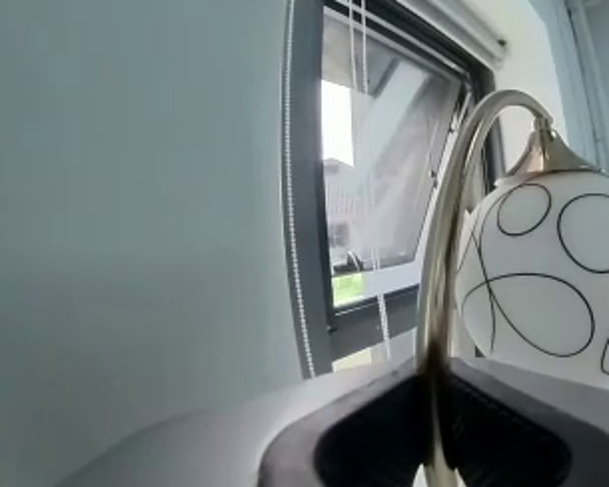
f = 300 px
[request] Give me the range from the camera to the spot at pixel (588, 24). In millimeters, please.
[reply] Approx. 1086 millimeters
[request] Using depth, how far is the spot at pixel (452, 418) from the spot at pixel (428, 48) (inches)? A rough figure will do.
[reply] Approx. 36 inches
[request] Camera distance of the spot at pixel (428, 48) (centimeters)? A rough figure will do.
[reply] Approx. 70 centimeters
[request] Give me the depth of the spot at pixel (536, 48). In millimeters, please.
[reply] Approx. 663 millimeters
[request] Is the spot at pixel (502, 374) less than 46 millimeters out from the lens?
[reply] No
